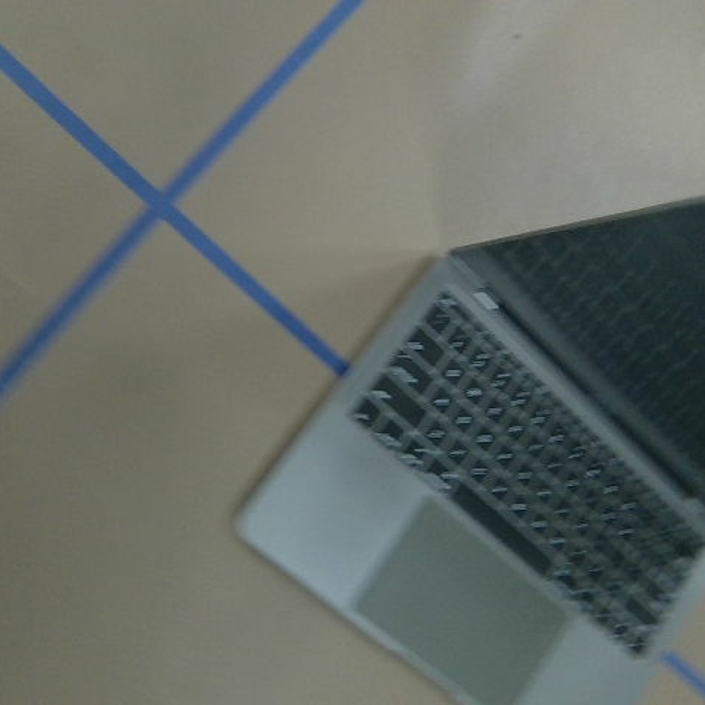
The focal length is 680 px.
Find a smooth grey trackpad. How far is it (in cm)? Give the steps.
Position in the image: (444, 595)
Opposite edges: (425, 661), (500, 558)
Apparent size = √((500 − 425)² + (661 − 558)²) = 127 px
Physical size ≈ 8.2 cm
Distance = focal length × physical size / apparent size = 680 × 8.2 / 127 = 43.9 cm
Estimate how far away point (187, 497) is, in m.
0.384
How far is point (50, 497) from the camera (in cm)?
36.2
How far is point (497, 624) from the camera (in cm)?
45.1
